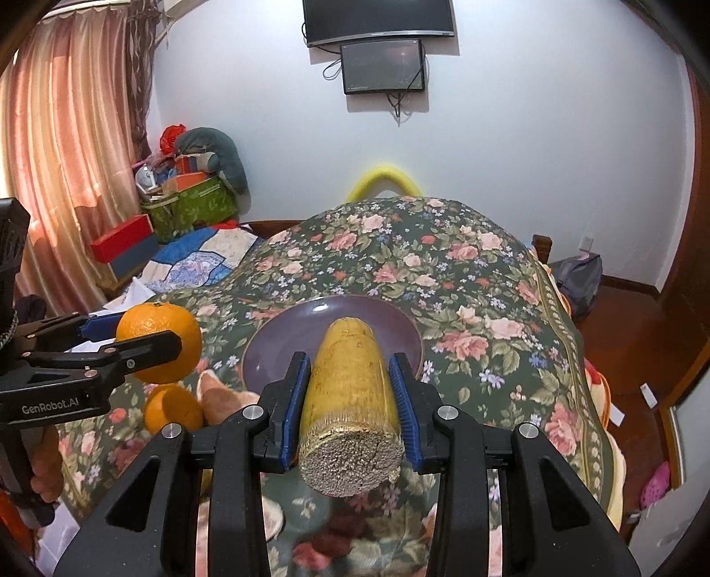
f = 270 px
The depth of the spot at (412,433) is 70 millimetres.
Looking at the spot at (428,213) and the spot at (127,212), the one further back is the spot at (127,212).
The depth of the spot at (486,428) is 70 millimetres.
